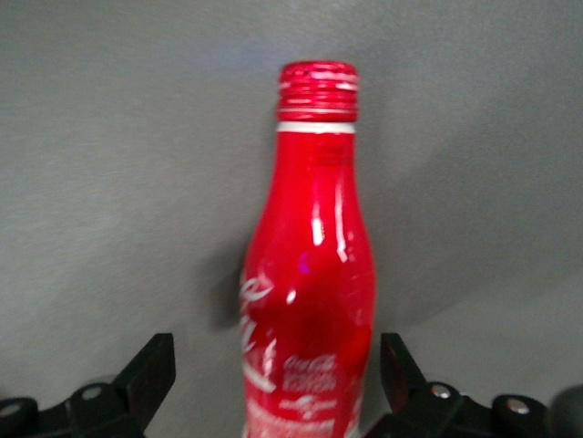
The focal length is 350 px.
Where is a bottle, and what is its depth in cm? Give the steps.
Pixel: (306, 298)
Endpoints: (248, 249), (370, 249)
Span in the image = 370 - 248 = 122 px
Physical span ≈ 4.8 cm
Depth = focal length × physical span / span in the image = 350 × 4.8 / 122 = 13.8 cm
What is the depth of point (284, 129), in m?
0.13
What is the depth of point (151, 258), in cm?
15.6
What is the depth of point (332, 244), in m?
0.13
